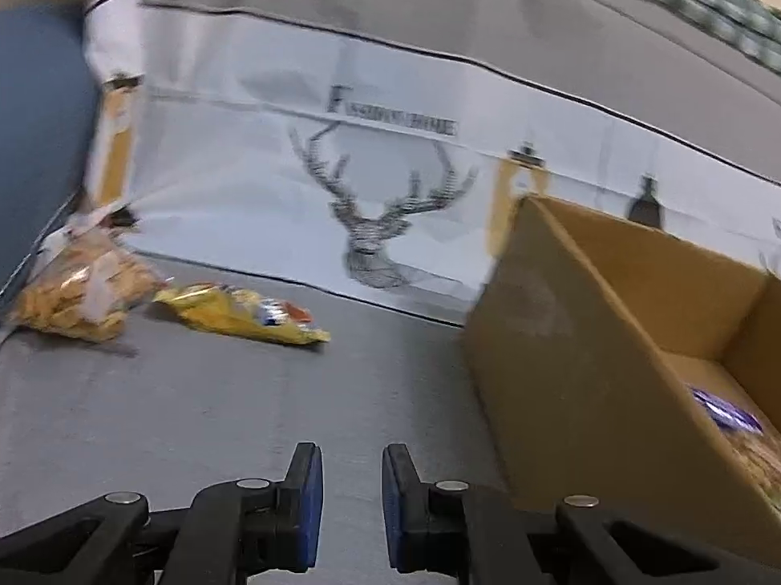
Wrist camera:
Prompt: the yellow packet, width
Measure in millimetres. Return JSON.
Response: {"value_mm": 32}

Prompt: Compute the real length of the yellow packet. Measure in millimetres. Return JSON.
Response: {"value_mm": 111}

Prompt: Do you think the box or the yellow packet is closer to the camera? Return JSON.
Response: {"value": "box"}

